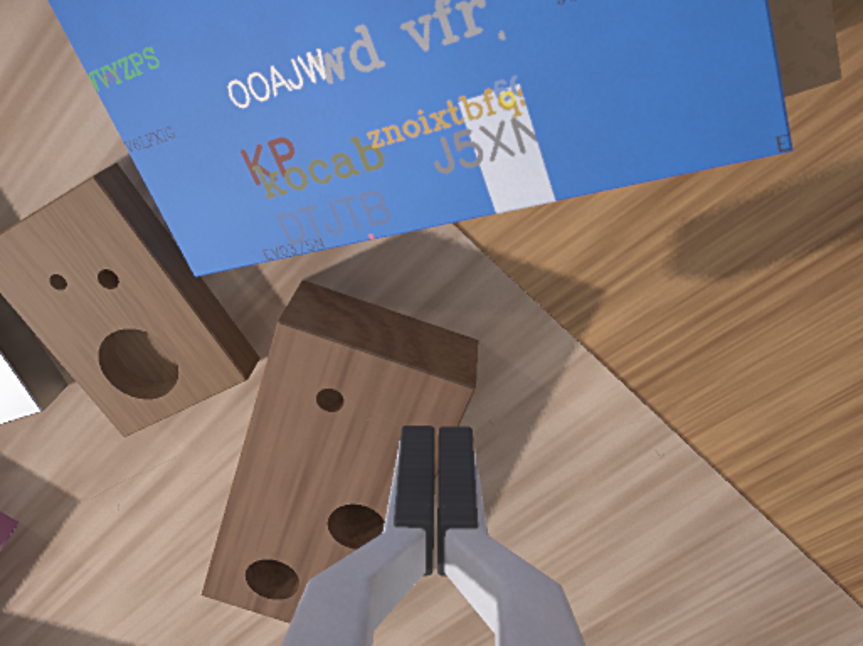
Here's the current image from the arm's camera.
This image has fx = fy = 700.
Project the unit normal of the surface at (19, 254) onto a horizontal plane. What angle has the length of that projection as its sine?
0°
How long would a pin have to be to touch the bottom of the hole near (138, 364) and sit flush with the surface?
1 centimetre
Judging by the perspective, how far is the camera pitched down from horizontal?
61°
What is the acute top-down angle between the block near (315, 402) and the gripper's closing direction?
72°
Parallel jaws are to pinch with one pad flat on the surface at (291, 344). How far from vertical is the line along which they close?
0°
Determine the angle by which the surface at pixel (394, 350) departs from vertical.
1°
